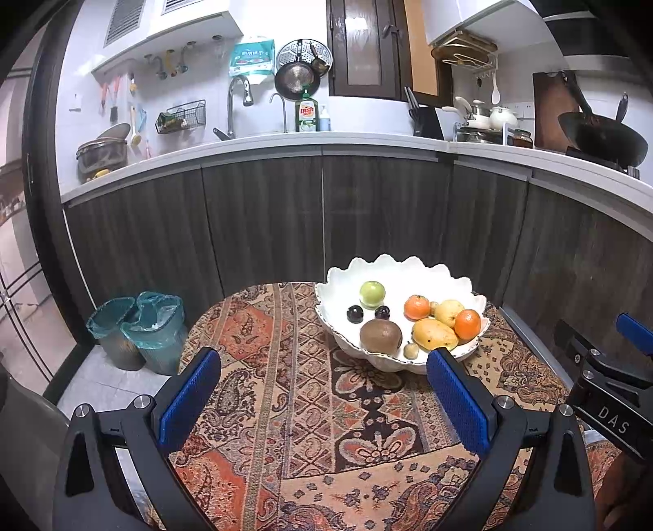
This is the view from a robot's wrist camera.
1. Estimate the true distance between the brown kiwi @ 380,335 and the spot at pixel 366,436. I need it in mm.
137
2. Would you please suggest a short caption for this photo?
Robot grippers reaching towards fruit
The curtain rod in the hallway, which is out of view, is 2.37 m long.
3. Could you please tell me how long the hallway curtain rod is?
2.37 m
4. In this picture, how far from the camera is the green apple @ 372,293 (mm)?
434
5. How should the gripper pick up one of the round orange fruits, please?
Gently, with a light, even grip
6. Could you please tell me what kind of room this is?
A kitchen
